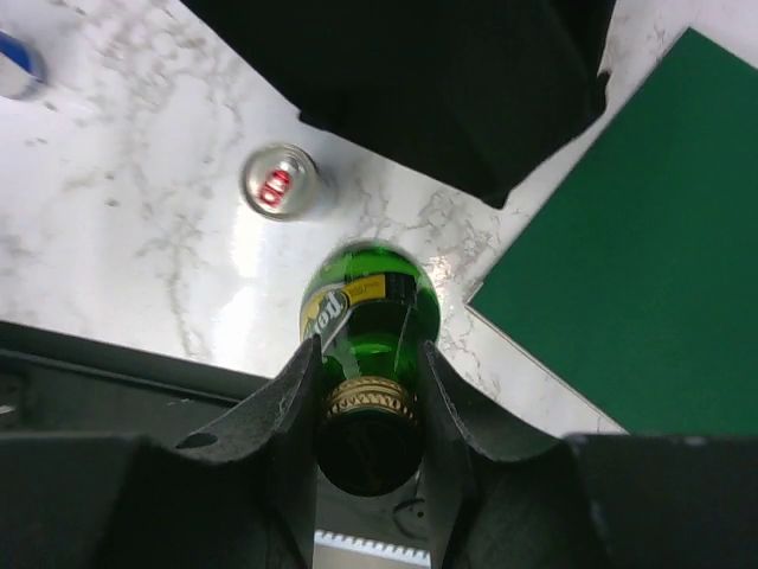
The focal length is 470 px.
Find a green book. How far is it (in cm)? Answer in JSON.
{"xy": [628, 285], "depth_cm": 41.4}
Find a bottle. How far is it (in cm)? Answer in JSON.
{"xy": [370, 301], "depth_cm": 17.2}
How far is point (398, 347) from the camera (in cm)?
15.2
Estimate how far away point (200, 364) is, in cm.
46.8
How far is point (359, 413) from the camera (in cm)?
9.3
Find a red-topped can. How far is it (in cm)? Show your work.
Location: (282, 186)
Opposite edges: (258, 150), (305, 218)
Apparent size = √((305 − 258)² + (218 − 150)²) = 83 px
Real size ≈ 5.4 cm
Depth = focal length × real size / apparent size = 470 × 5.4 / 83 = 30.6 cm
